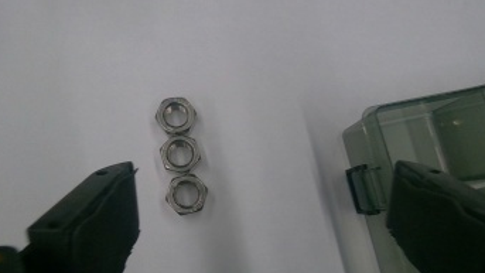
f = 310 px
**Treating the picture as a map oriented with south at the top, which is further south: the hexagonal nut at x=183, y=208 or the shiny metal nut at x=176, y=115?**
The shiny metal nut

**Treated as a south-up map, would the hexagonal nut at x=183, y=208 lie to the north of the shiny metal nut at x=176, y=115?**
Yes

